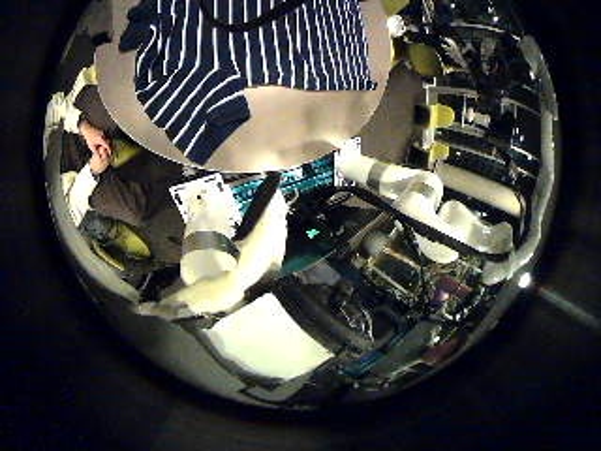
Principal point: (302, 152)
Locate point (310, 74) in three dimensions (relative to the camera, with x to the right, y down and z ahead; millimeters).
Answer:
(17, -164, 276)

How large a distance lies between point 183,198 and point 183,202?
1.0 centimetres

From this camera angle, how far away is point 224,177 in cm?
30.9

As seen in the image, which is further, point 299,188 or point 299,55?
point 299,188

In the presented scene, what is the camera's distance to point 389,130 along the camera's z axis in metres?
1.931

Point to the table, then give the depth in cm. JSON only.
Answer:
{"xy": [282, 136], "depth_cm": 28.9}

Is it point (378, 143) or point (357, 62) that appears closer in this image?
point (357, 62)

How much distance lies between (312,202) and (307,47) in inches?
17.29

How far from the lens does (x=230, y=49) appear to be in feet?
0.612

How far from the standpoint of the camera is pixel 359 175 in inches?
16.15

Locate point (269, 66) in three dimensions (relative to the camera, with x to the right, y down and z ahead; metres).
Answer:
(-0.061, -0.158, 0.235)

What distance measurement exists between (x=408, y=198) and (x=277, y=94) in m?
0.330

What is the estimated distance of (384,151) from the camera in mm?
1966

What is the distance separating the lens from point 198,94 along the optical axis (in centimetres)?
18.4

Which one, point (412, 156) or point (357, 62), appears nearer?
point (357, 62)

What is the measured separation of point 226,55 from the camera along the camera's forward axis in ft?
0.611

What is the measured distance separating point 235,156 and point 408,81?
297.6cm

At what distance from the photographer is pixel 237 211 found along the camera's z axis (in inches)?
12.84
